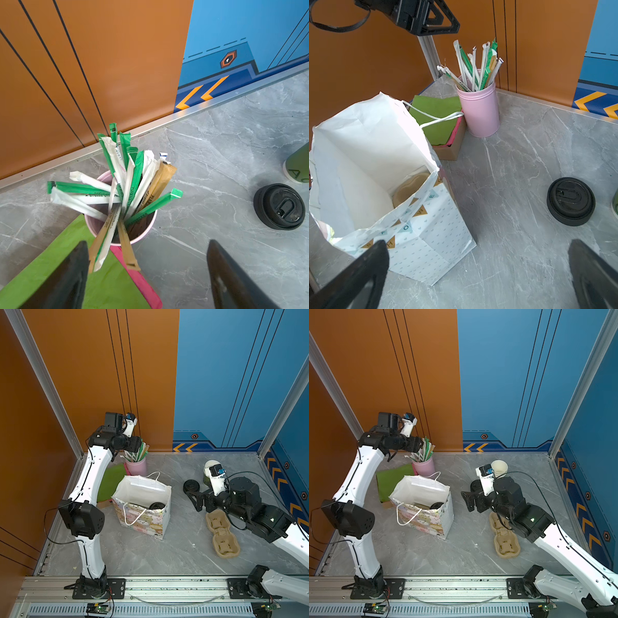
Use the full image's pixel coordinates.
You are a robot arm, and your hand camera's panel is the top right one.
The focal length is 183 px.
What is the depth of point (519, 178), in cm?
46.2
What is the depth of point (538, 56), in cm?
56.6
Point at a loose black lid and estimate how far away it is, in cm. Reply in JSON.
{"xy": [570, 201], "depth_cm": 36.5}
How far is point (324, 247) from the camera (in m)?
0.444
